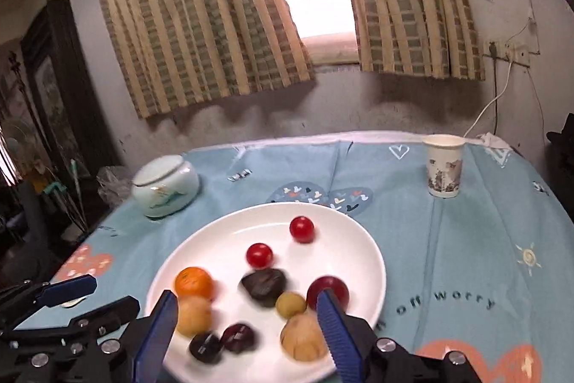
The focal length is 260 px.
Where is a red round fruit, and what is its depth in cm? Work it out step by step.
Pixel: (258, 255)
Opposite edges: (245, 256), (272, 256)
Size in the image = 272 - 245 = 27 px
Actual size ≈ 3.1 cm
Depth = focal length * actual size / size in the image = 260 * 3.1 / 27 = 29.9 cm
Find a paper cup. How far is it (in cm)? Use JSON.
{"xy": [444, 148], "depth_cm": 26.8}
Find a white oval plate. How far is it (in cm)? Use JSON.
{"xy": [343, 250], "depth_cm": 27.7}
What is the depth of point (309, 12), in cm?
70.2
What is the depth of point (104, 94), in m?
1.249
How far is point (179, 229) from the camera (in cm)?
42.2
